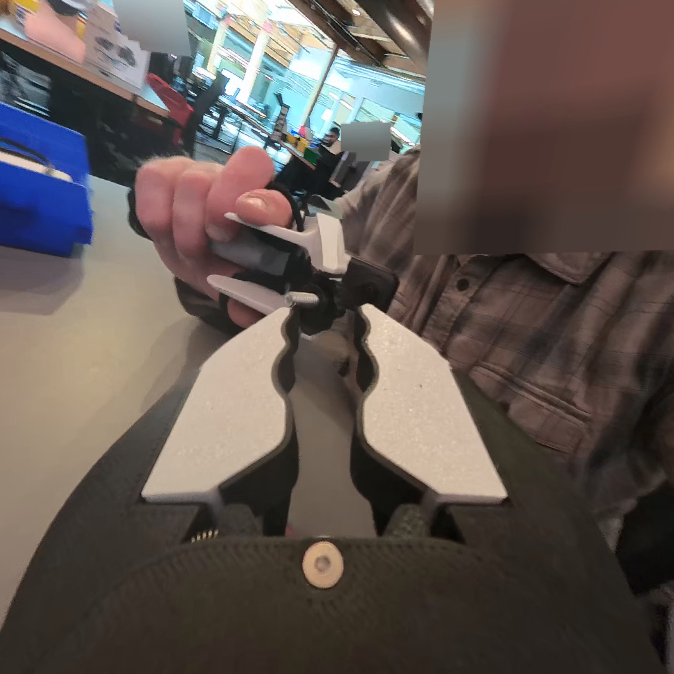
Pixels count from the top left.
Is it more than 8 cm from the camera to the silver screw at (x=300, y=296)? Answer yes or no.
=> yes
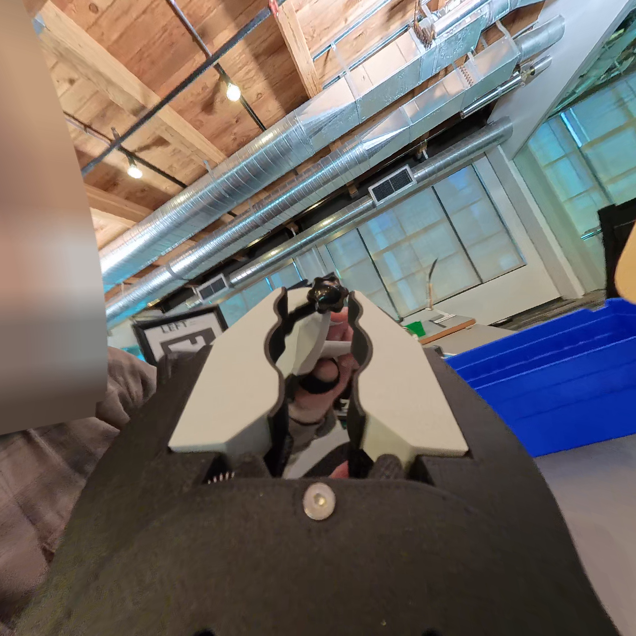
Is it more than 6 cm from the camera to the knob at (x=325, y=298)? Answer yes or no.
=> yes
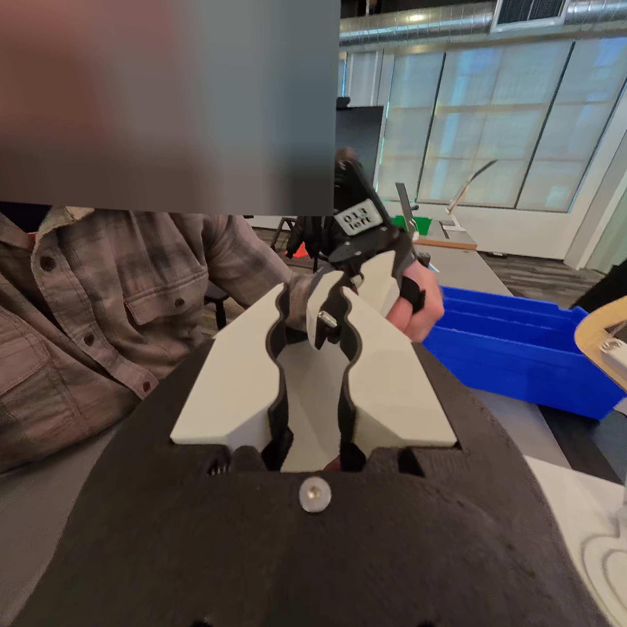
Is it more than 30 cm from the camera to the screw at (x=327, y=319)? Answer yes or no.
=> no
